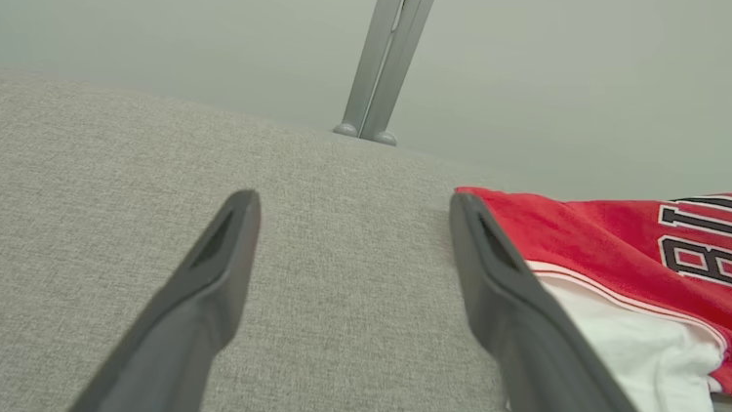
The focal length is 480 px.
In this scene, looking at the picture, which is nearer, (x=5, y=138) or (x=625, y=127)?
(x=5, y=138)

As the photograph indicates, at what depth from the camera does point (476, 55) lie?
70.4 cm

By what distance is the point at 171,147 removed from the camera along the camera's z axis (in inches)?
12.64

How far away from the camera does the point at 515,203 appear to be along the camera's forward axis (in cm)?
33.4

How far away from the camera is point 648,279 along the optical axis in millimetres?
304

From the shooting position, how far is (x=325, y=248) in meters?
0.279

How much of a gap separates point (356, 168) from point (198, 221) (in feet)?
0.474

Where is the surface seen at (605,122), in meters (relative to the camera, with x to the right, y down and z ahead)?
(0.390, -0.137, 0.787)

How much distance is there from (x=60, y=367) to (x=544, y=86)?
729mm

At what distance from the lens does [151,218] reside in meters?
0.258

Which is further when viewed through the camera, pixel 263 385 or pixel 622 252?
pixel 622 252

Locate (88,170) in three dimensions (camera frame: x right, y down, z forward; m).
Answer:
(-0.168, -0.022, 0.277)

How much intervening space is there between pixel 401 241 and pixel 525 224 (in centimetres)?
8.7

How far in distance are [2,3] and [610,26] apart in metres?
0.863

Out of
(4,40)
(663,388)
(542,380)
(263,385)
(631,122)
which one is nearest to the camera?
(542,380)

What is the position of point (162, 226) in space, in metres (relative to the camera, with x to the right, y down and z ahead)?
(-0.111, 0.011, 0.255)

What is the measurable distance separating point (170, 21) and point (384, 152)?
0.422 meters

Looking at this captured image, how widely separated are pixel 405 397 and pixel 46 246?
0.186 m

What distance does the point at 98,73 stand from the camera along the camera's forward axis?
2.199 ft

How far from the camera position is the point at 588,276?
303mm

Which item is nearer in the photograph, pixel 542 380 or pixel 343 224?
pixel 542 380

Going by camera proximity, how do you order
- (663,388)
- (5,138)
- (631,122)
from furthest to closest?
(631,122)
(5,138)
(663,388)

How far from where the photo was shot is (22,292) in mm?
201
